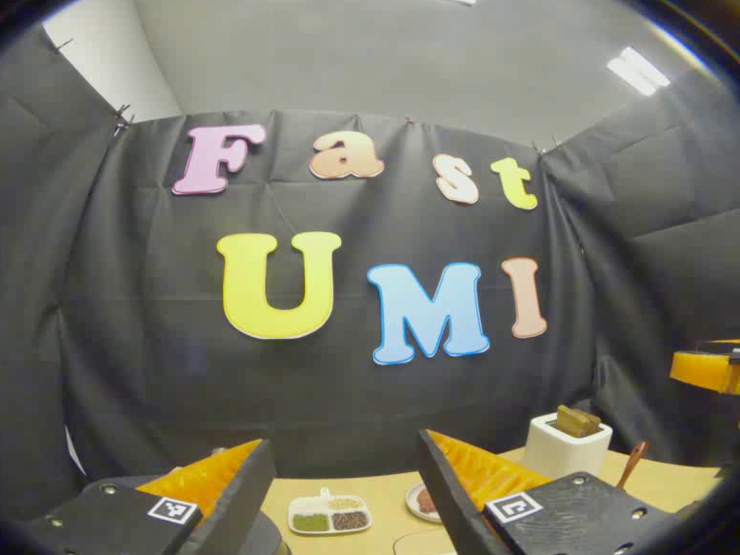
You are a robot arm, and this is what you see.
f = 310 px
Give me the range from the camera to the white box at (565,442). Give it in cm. Around 44.0 cm
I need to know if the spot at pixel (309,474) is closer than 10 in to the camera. No
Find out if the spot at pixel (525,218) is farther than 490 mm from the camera Yes
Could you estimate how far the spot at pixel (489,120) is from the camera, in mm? Around 2389 mm
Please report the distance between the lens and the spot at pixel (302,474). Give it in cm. Around 68.0 cm
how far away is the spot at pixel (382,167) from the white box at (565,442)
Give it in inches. Around 41.2 in
